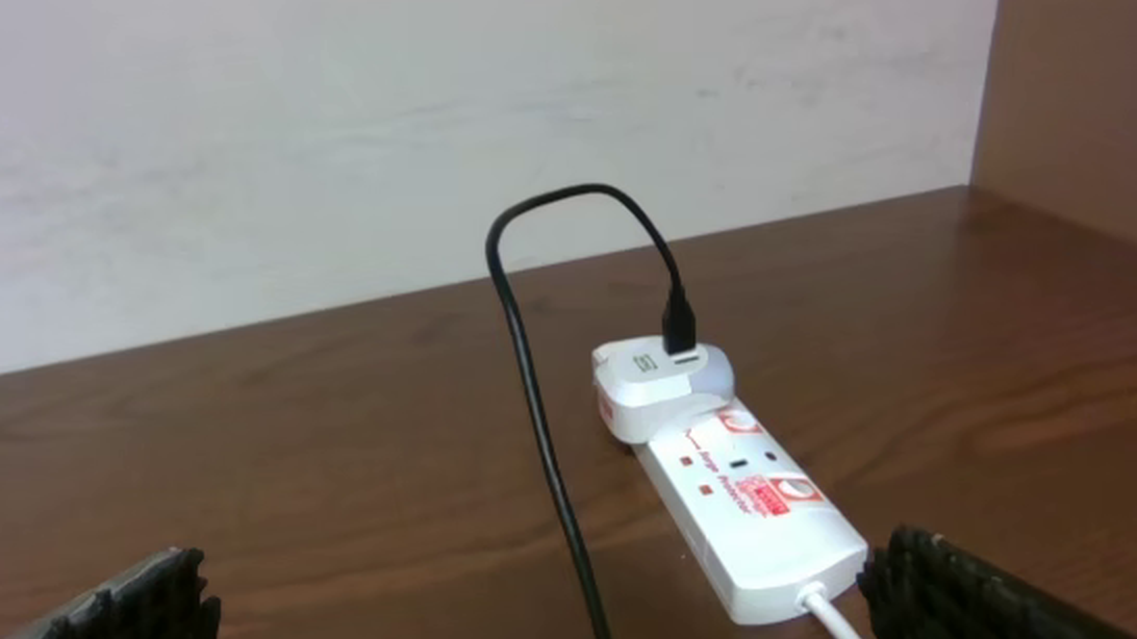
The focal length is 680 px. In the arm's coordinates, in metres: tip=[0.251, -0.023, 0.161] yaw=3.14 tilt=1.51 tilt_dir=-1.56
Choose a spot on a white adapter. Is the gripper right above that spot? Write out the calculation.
White adapter: at (650, 381)
Going straight down, the gripper lands: below the image
Error right in the image ≈ 0.052 m
Error up in the image ≈ 0.229 m
Image right, in the arm's axes = (cos(yaw), sin(yaw)) = (cos(3.14), sin(3.14)) = (-1.000, 0.002)
Image up, in the arm's axes = (-sin(yaw), cos(yaw)) = (-0.002, -1.000)
Move = error right × image right + error up × image up = 0.052 × (-1.000, 0.002) + 0.229 × (-0.002, -1.000) = (-0.052, -0.229) m
New position = tip + move = (0.251, -0.023) + (-0.052, -0.229) = (0.199, -0.252) m
Length of the move = √((-0.052)² + (-0.229)²) = 0.235 m
Lined up (within 0.02 m)? 0.235 ≥ 0.02, so no
